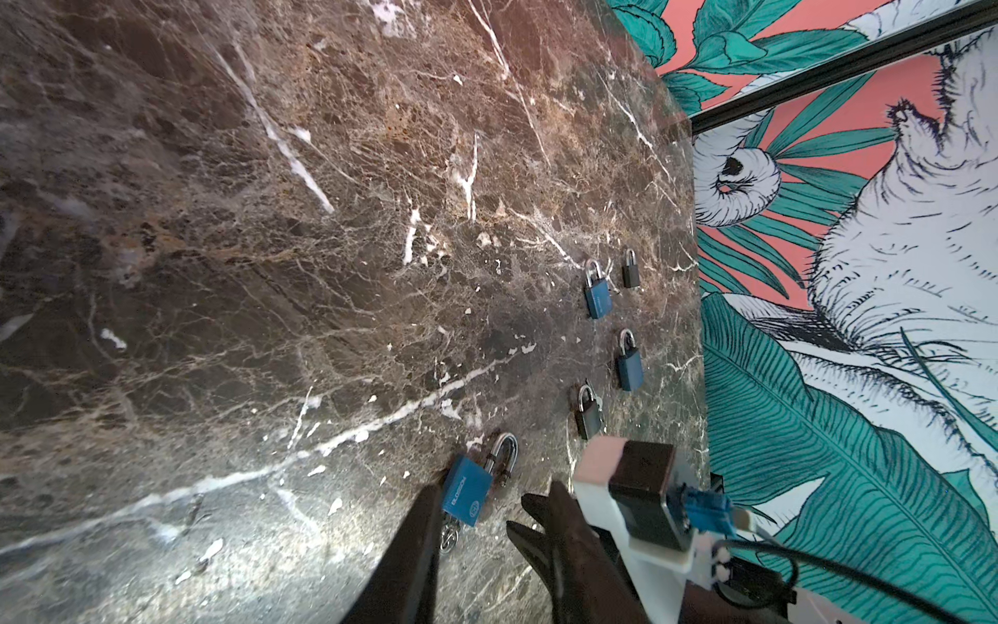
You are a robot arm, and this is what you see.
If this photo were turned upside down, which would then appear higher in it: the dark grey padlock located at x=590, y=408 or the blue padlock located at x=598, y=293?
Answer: The dark grey padlock.
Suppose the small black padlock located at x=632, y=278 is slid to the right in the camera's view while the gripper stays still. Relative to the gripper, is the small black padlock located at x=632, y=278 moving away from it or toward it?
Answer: Away from it.
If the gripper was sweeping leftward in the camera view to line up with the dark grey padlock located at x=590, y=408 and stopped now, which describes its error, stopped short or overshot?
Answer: Overshot.
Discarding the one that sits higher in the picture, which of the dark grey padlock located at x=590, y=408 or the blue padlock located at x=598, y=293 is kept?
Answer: The dark grey padlock.
